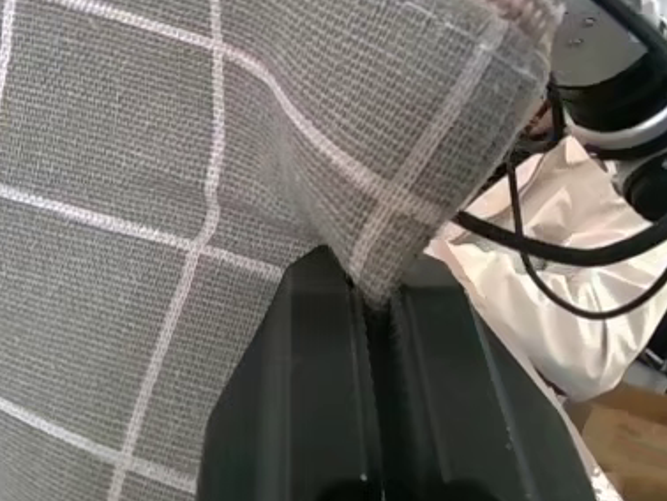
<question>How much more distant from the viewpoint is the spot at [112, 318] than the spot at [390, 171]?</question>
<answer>Around 3.6 cm deeper.</answer>
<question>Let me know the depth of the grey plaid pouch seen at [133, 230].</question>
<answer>11.1 cm from the camera.</answer>
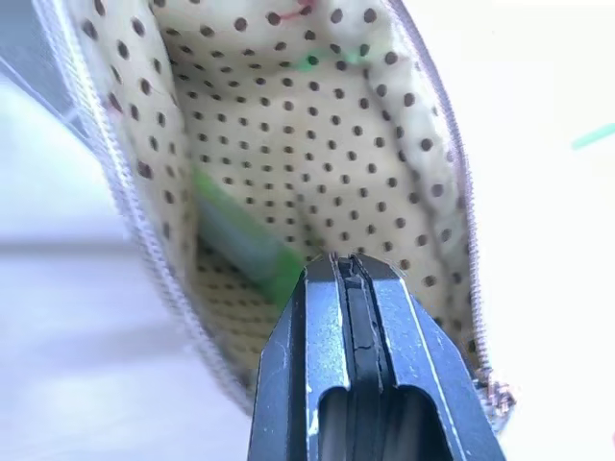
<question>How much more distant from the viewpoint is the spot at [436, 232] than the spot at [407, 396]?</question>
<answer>Around 5.8 cm deeper.</answer>
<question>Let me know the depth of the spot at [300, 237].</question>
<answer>16.1 cm from the camera.</answer>
